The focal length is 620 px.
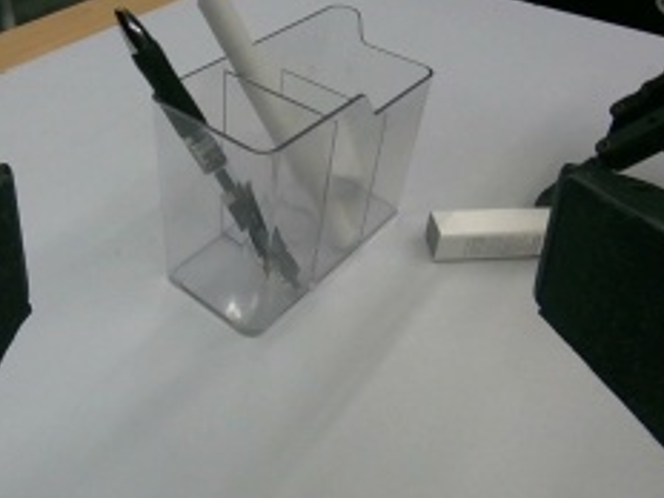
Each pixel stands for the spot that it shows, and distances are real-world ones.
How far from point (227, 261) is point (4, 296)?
0.171 meters

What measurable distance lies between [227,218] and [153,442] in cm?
9.2

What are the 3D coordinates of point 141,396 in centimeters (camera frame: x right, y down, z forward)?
(-7.9, 6.1, 25.2)

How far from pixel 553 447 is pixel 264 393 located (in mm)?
116

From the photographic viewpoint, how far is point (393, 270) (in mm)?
324

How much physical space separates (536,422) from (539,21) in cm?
41.1

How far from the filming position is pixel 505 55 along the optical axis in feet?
1.676

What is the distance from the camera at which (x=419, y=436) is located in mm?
258

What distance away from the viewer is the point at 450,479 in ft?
0.809

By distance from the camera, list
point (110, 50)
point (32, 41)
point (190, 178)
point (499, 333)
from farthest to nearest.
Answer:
point (32, 41) > point (110, 50) > point (499, 333) > point (190, 178)

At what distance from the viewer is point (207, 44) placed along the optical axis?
1.596 feet

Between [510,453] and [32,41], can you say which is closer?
[510,453]

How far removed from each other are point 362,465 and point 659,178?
274 mm

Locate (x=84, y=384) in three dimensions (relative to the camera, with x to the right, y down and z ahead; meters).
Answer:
(-0.105, 0.058, 0.252)

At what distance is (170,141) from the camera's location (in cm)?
23.8

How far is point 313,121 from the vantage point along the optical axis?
0.824 feet

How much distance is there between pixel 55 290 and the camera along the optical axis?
287 mm

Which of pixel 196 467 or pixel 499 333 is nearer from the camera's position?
pixel 196 467

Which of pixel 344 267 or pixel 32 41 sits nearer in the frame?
pixel 344 267

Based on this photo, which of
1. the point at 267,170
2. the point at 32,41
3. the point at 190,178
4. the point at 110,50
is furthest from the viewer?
the point at 32,41

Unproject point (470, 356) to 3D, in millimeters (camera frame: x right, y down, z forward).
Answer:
(60, 47, 290)

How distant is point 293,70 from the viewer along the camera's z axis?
0.305 meters

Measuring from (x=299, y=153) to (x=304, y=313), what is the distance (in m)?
0.095
